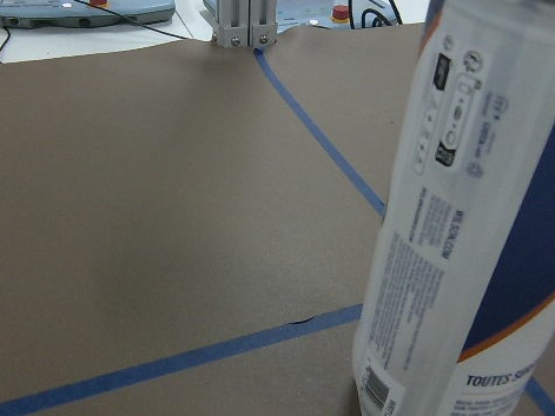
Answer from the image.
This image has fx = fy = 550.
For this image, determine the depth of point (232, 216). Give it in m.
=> 0.380m
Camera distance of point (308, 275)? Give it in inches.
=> 13.4in
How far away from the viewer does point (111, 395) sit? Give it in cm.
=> 27.3cm
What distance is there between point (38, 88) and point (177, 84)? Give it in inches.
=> 5.0in
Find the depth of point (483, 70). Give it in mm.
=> 139mm
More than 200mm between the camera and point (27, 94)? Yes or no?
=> yes
